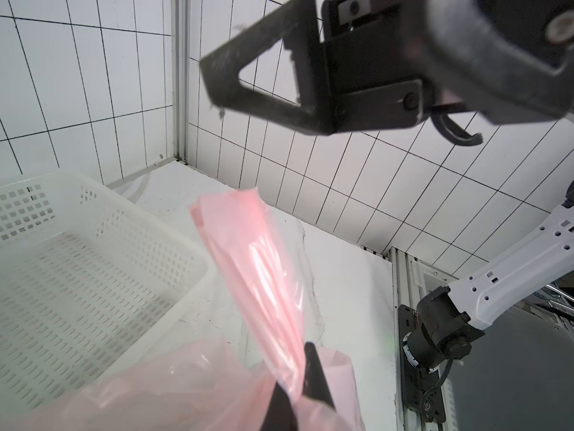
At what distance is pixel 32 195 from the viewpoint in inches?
15.76

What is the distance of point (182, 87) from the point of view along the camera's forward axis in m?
0.67

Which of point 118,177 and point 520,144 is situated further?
point 118,177

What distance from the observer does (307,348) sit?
87mm

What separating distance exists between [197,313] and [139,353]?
146 mm

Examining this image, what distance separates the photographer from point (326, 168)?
0.65 meters

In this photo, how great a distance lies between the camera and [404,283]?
595 millimetres

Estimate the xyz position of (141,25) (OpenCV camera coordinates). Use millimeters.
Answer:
(-310, -379, 528)

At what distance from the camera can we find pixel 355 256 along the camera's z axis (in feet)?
2.07

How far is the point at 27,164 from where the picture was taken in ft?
1.43

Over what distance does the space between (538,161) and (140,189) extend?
0.89 m

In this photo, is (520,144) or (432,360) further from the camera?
(520,144)

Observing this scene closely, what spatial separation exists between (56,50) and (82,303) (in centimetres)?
38.8

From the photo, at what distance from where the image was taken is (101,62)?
484 millimetres

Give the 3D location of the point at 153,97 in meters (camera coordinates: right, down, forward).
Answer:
(-0.336, -0.278, 0.620)

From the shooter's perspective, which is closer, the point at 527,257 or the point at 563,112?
the point at 563,112

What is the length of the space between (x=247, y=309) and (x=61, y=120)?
0.58 meters

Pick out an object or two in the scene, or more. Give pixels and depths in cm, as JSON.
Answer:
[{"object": "white perforated basket", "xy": [61, 268], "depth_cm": 39.4}]
